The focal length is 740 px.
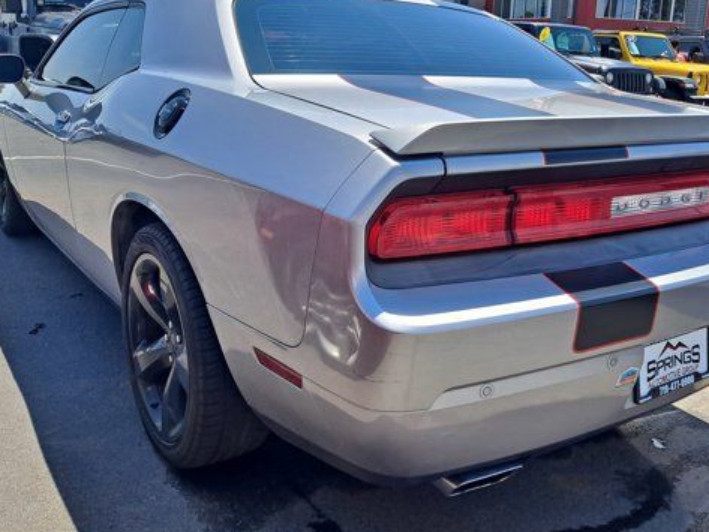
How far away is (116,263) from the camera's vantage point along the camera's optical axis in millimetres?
2904

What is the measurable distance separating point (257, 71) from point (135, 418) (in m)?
1.47

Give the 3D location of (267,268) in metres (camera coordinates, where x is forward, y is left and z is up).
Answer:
(1.83, 0.21, -0.01)

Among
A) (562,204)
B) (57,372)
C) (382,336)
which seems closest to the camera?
(382,336)

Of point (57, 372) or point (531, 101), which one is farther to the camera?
point (57, 372)

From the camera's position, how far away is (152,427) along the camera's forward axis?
2.66 m

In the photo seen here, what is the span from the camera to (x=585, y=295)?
1.76 m

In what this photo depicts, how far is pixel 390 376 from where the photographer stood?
158 cm

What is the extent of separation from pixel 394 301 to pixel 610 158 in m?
0.70

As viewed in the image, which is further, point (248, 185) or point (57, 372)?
point (57, 372)

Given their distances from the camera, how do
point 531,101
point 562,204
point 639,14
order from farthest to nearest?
point 639,14, point 531,101, point 562,204

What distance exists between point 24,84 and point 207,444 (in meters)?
2.89

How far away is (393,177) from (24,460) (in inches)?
72.9

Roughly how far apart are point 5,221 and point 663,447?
4590mm

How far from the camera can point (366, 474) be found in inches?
71.0

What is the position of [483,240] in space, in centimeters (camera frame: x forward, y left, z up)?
(175, -31, 6)

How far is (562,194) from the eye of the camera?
6.04 ft

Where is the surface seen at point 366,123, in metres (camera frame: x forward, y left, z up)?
(1.78, -0.03, 0.34)

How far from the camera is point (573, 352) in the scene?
177 cm

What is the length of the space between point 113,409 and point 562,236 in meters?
1.99

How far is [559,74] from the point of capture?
306 cm

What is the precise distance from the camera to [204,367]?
2.22m

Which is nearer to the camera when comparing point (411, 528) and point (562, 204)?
point (562, 204)
